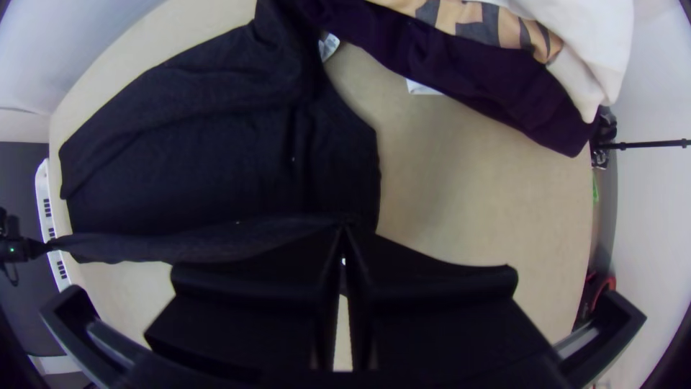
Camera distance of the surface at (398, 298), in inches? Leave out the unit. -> 1.5
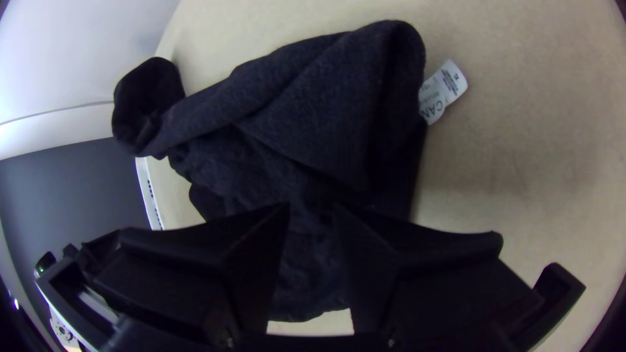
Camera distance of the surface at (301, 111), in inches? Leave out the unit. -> 4.0
